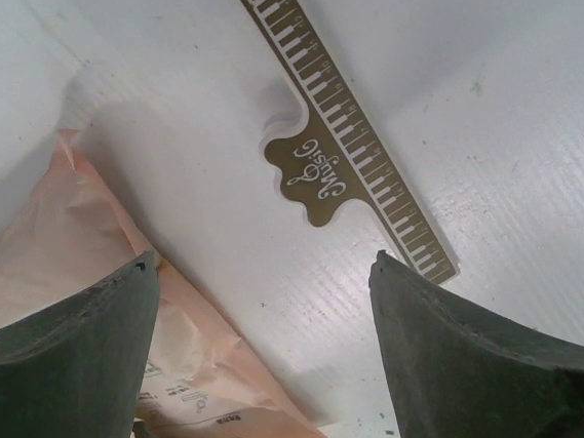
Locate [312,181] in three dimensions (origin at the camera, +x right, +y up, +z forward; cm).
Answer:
(0.8, 1.5, 17.6)

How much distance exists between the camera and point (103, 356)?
0.10 metres

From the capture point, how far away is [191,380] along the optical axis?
246mm

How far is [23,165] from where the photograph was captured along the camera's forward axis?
0.22 m

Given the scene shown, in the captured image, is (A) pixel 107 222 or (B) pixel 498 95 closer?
(B) pixel 498 95

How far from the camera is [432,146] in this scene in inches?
6.90

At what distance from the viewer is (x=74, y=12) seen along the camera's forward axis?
17.6cm

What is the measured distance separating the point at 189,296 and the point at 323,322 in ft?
0.23

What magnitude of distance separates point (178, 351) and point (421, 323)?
0.16 meters

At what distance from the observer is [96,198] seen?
0.19 metres

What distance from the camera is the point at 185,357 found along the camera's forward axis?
9.21 inches

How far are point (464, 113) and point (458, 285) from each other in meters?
0.08

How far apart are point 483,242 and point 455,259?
0.046ft

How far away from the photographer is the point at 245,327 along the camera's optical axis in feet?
0.81

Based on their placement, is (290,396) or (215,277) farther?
(290,396)

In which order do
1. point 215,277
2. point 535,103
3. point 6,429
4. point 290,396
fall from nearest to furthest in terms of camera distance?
point 6,429 → point 535,103 → point 215,277 → point 290,396

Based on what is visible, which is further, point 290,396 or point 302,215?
point 290,396

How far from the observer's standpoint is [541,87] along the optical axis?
0.516 ft

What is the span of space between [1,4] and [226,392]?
221 mm

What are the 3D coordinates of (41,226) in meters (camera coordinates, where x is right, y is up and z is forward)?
(-0.112, -0.003, 0.191)

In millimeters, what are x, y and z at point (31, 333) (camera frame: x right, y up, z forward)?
(-48, -21, 78)

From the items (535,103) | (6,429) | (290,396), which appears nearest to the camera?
(6,429)

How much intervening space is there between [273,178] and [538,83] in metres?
0.11
